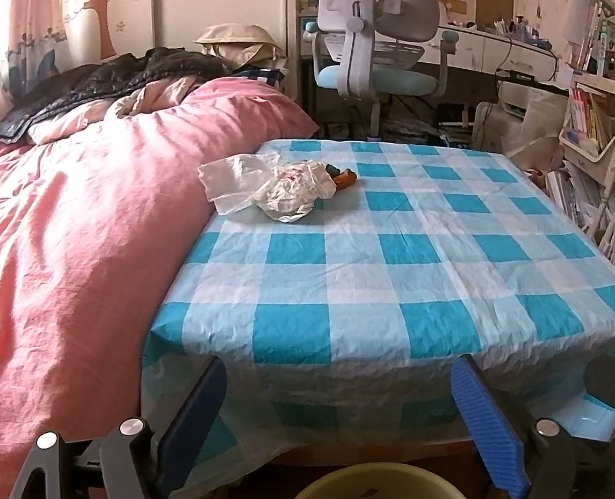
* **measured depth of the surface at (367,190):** 44.7 centimetres
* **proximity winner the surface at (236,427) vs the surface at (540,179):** The surface at (236,427)
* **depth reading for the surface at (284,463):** 37.5 centimetres
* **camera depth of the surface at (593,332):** 20.6 centimetres
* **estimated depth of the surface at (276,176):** 39.2 centimetres
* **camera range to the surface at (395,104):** 168.0 centimetres
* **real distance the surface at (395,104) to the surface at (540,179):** 94.8 centimetres
